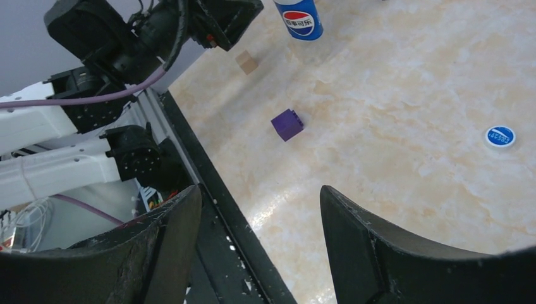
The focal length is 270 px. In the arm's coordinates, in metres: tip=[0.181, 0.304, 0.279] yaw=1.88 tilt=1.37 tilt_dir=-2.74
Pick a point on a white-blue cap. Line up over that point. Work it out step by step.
White-blue cap: pixel (499, 134)
Spot straight below the gripper: (345, 253)
Error right in the image ≈ 0.206 m
Error up in the image ≈ 0.121 m
Image right, in the arm's axes = (cos(yaw), sin(yaw)) = (cos(1.88), sin(1.88)) = (-0.304, 0.953)
Image up, in the arm's axes = (-sin(yaw), cos(yaw)) = (-0.953, -0.304)
Move = error right * image right + error up * image up = 0.206 * (-0.304, 0.953) + 0.121 * (-0.953, -0.304) = (-0.178, 0.160) m
Target = tip + move = (0.181, 0.304) + (-0.178, 0.160) = (0.003, 0.464) m
Length of the move = sqrt((-0.178)^2 + 0.160^2) = 0.239 m
Lined up to begin with (within 0.02 m)? 0.239 >= 0.02, so no
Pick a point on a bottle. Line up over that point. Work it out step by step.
Bottle: pixel (298, 12)
Spot straight below the gripper: (345, 253)
Error right in the image ≈ -0.001 m
Error up in the image ≈ 0.320 m
Image right, in the arm's axes = (cos(yaw), sin(yaw)) = (cos(1.88), sin(1.88)) = (-0.304, 0.953)
Image up, in the arm's axes = (-sin(yaw), cos(yaw)) = (-0.953, -0.304)
Move = error right * image right + error up * image up = -0.001 * (-0.304, 0.953) + 0.320 * (-0.953, -0.304) = (-0.305, -0.098) m
Target = tip + move = (0.181, 0.304) + (-0.305, -0.098) = (-0.124, 0.206) m
Length of the move = sqrt((-0.305)^2 + (-0.098)^2) = 0.320 m
Lined up to begin with (within 0.02 m)? 0.320 >= 0.02, so no
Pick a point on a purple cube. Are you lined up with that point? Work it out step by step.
Purple cube: pixel (287, 123)
Spot straight below the gripper: (345, 253)
Error right in the image ≈ -0.060 m
Error up in the image ≈ 0.201 m
Image right, in the arm's axes = (cos(yaw), sin(yaw)) = (cos(1.88), sin(1.88)) = (-0.304, 0.953)
Image up, in the arm's axes = (-sin(yaw), cos(yaw)) = (-0.953, -0.304)
Move = error right * image right + error up * image up = -0.060 * (-0.304, 0.953) + 0.201 * (-0.953, -0.304) = (-0.173, -0.118) m
Target = tip + move = (0.181, 0.304) + (-0.173, -0.118) = (0.008, 0.186) m
Length of the move = sqrt((-0.173)^2 + (-0.118)^2) = 0.209 m
Lined up (within 0.02 m)? 0.209 >= 0.02, so no
